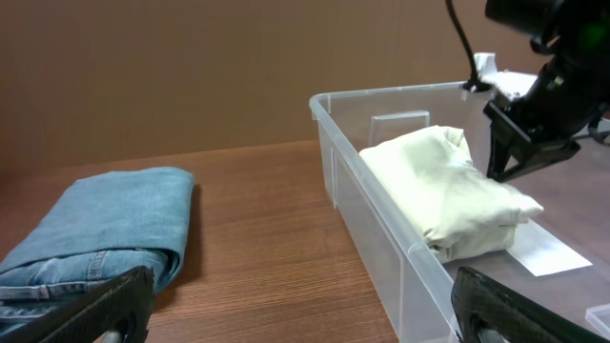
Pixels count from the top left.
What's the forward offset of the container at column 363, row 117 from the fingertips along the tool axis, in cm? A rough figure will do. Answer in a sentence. To be level with the container at column 363, row 117, the gripper must still advance 37 cm.
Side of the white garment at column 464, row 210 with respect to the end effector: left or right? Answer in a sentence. To center on the white garment at column 464, row 210, the arm must translate right.
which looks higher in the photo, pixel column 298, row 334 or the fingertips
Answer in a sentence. In the photo, the fingertips appear higher than pixel column 298, row 334.
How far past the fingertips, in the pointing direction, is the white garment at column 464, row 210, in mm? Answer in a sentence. The white garment at column 464, row 210 lies ahead of the gripper tips, along the gripper axis, by 175 mm.
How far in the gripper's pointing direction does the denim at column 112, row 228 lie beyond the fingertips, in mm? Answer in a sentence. Only counting the approach direction, the denim at column 112, row 228 is forward of the fingertip plane by 201 mm.
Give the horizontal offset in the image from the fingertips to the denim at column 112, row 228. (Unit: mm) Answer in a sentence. Lining my fingers up with the denim at column 112, row 228 takes a sideways move of 210 mm left.
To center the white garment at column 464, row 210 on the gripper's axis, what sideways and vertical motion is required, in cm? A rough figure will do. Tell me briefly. Move the gripper 15 cm right and 9 cm down.
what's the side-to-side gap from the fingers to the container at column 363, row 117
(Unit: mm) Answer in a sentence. The side offset from the fingertips to the container at column 363, row 117 works out to 82 mm right.
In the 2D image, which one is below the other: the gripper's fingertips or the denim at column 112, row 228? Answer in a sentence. In the 2D image, the gripper's fingertips are below the denim at column 112, row 228.
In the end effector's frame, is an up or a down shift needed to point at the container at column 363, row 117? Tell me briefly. The gripper should go down.
